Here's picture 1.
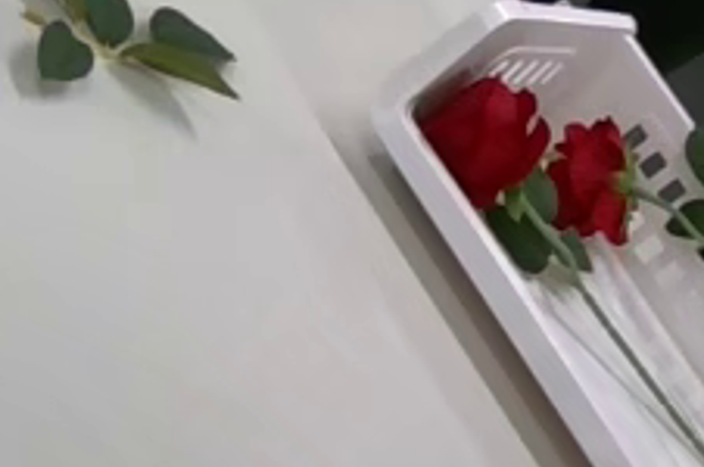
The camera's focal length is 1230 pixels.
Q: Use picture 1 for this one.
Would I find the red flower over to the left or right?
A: right
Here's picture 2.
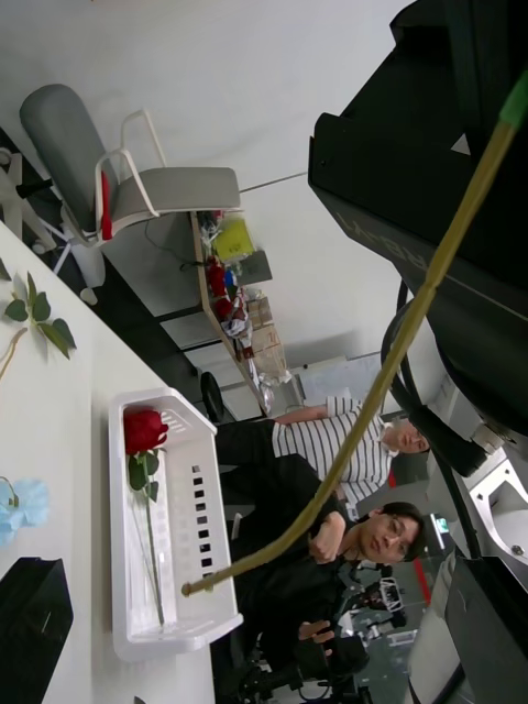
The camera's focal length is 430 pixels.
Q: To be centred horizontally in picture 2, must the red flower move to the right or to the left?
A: right
